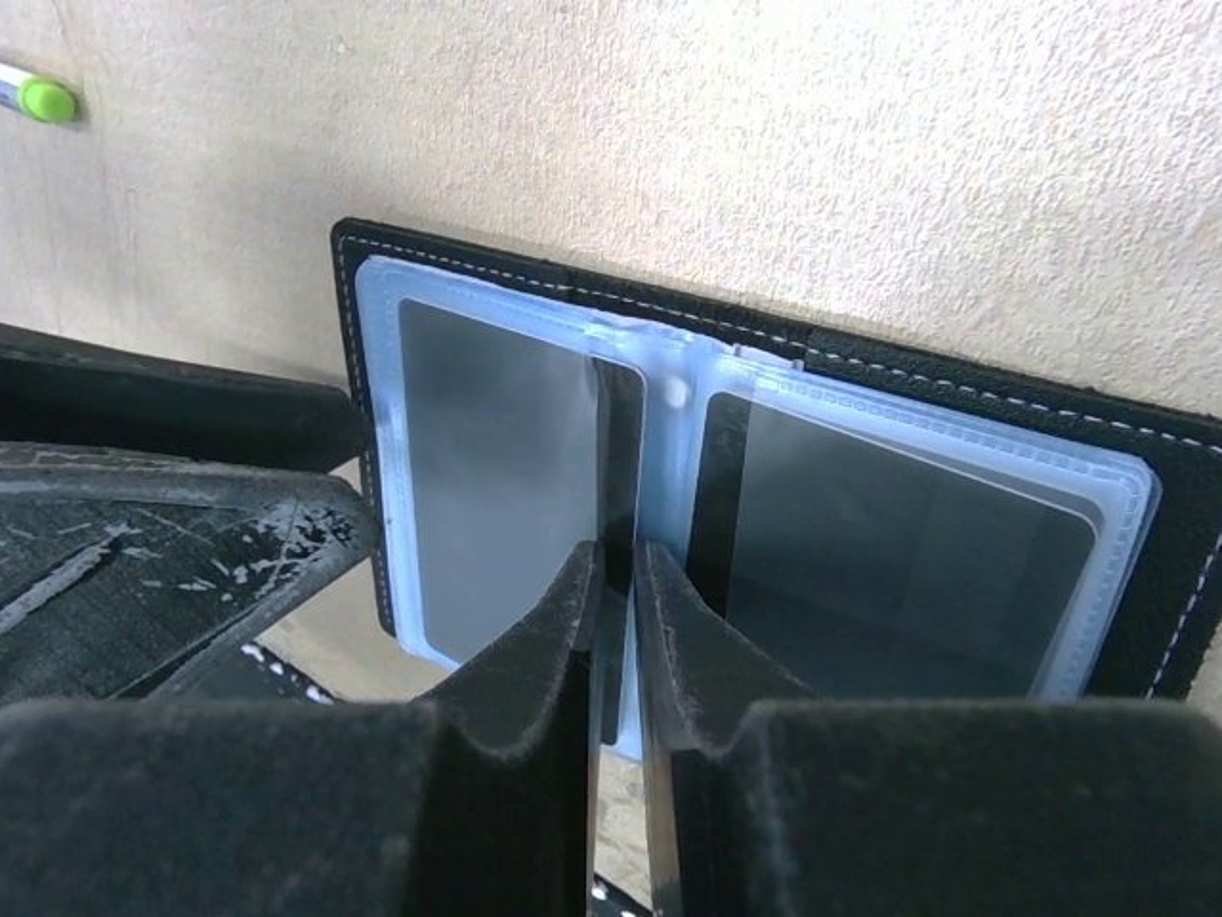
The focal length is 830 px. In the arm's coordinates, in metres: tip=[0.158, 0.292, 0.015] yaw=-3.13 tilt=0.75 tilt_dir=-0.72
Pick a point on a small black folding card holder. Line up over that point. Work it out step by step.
Small black folding card holder: pixel (1217, 463)
Spot straight below the gripper: (629, 550)
Error right in the image ≈ 0.081 m
Error up in the image ≈ 0.037 m
Image right, in the arm's axes = (cos(yaw), sin(yaw)) = (cos(-3.13), sin(-3.13)) = (-1.000, -0.012)
Image up, in the arm's axes = (-sin(yaw), cos(yaw)) = (0.012, -1.000)
Move = error right · image right + error up · image up = 0.081 · (-1.000, -0.012) + 0.037 · (0.012, -1.000) = (-0.081, -0.038) m
New position = tip + move = (0.158, 0.292) + (-0.081, -0.038) = (0.077, 0.254) m
Length of the move = √((-0.081)² + (-0.038)²) = 0.089 m
Lined up already (within 0.02 m)? 0.089 ≥ 0.02, so no
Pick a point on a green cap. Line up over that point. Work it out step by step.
Green cap: pixel (48, 104)
Spot straight below the gripper: (629, 550)
Error right in the image ≈ -0.168 m
Error up in the image ≈ 0.076 m
Image right, in the arm's axes = (cos(yaw), sin(yaw)) = (cos(-3.13), sin(-3.13)) = (-1.000, -0.012)
Image up, in the arm's axes = (-sin(yaw), cos(yaw)) = (0.012, -1.000)
Move = error right · image right + error up · image up = -0.168 · (-1.000, -0.012) + 0.076 · (0.012, -1.000) = (0.169, -0.074) m
New position = tip + move = (0.158, 0.292) + (0.169, -0.074) = (0.327, 0.218) m
Length of the move = √(0.169² + (-0.074)²) = 0.184 m
Lined up already (within 0.02 m)? 0.184 ≥ 0.02, so no
